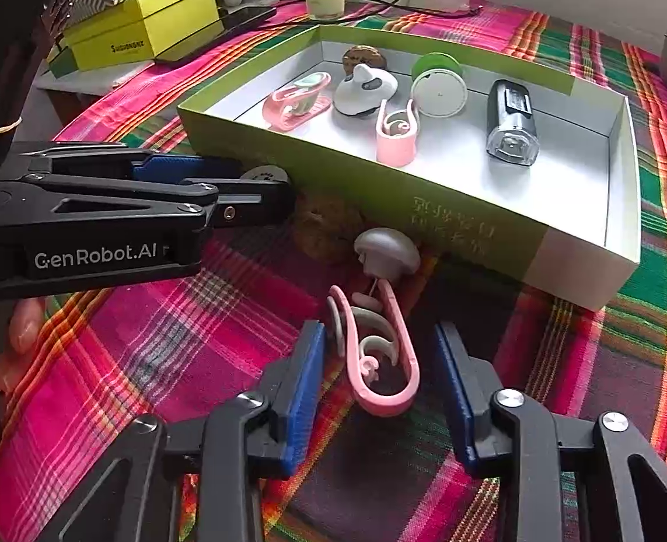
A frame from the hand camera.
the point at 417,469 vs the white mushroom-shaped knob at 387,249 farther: white mushroom-shaped knob at 387,249
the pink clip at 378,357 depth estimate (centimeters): 11.9
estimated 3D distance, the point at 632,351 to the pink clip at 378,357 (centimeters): 10.4
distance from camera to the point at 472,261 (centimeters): 13.9
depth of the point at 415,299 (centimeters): 13.7
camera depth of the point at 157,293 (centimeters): 15.6
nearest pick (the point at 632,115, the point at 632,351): point at 632,351
